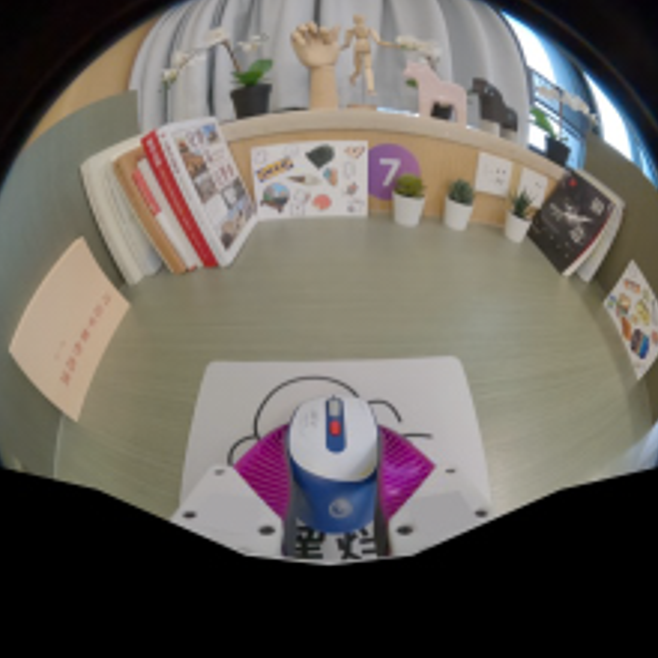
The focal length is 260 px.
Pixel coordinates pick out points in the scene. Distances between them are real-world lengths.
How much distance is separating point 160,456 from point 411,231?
480mm

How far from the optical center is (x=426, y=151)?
1.218ft

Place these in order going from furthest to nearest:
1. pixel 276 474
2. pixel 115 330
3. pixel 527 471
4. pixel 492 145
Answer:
1. pixel 492 145
2. pixel 115 330
3. pixel 527 471
4. pixel 276 474

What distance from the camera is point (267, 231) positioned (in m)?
0.436

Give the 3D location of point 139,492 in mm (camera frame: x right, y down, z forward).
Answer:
(-178, 153, 153)

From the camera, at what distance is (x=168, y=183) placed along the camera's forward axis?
25.7 cm

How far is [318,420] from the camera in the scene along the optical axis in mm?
131

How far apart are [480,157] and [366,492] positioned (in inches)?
21.73

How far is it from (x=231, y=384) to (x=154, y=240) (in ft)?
0.872

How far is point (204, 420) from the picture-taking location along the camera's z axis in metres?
0.210

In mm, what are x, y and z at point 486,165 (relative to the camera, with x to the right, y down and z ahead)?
(308, -320, 365)

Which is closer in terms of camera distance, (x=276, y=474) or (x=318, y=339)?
(x=276, y=474)

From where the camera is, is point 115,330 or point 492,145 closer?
point 115,330

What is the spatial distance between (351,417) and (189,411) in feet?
0.558

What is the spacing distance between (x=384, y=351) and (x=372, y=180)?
34.1cm

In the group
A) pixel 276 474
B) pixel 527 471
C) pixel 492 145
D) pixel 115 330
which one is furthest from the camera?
pixel 492 145

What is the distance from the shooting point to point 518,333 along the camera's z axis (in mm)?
264

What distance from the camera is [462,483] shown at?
7.9 centimetres

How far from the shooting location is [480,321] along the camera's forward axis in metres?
0.279

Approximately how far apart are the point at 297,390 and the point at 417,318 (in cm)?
15.4

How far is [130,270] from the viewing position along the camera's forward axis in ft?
1.139

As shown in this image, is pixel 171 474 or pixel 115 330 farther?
pixel 115 330

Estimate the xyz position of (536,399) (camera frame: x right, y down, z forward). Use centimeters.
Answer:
(22.2, 7.5, 20.4)
